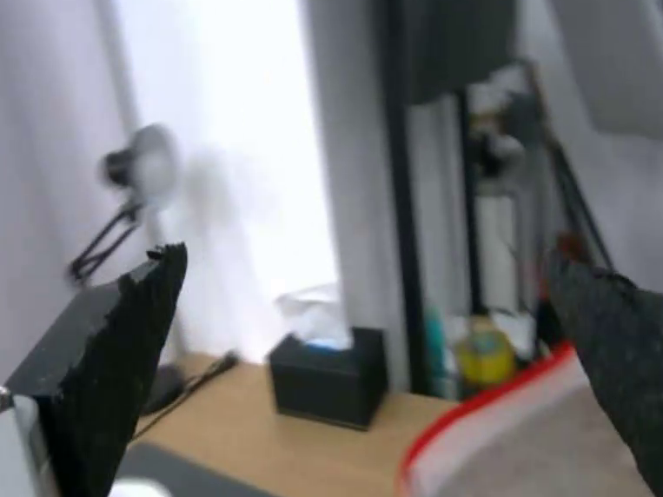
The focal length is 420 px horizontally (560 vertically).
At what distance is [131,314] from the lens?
0.303 feet

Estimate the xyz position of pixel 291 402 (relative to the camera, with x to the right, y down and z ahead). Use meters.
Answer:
(-0.077, 0.223, 0.810)

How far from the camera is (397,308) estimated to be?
102.1cm

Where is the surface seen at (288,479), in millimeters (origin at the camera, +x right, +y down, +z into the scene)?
(-70, 282, 684)

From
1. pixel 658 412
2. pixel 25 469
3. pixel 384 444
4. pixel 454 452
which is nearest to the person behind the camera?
pixel 25 469

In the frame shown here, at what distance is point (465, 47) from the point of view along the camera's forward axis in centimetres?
95.9

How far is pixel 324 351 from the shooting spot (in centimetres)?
79.6

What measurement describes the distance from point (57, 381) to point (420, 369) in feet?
3.003

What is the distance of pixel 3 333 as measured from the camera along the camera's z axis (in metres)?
1.084

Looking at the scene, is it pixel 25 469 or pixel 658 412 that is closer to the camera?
pixel 25 469

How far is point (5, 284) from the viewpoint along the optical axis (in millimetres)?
1100

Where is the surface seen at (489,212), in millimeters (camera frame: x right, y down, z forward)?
(683, -116, 1839)

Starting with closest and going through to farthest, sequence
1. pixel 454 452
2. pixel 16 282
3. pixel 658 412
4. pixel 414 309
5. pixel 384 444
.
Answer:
1. pixel 658 412
2. pixel 454 452
3. pixel 384 444
4. pixel 414 309
5. pixel 16 282

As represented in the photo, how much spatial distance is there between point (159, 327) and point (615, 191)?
2880 millimetres

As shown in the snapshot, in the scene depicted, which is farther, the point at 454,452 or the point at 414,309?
the point at 414,309

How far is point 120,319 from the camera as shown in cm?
8.8

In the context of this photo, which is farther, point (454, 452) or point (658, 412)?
point (454, 452)

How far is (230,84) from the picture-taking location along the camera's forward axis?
86.3 centimetres

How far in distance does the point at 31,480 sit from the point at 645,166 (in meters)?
2.902

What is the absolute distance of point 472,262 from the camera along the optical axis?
1.392m

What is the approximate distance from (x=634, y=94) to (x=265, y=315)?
132.5cm

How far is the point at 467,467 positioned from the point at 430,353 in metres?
0.758
